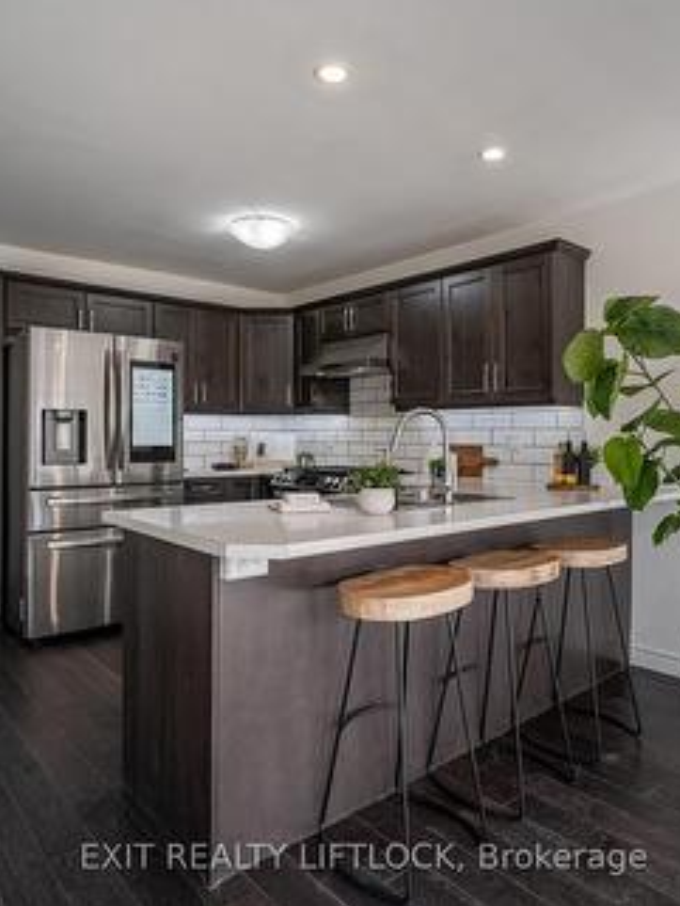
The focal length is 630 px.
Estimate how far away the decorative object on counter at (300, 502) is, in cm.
236.7
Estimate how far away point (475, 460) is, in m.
4.309
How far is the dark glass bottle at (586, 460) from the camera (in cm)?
360.9
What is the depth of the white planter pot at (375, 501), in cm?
234.8
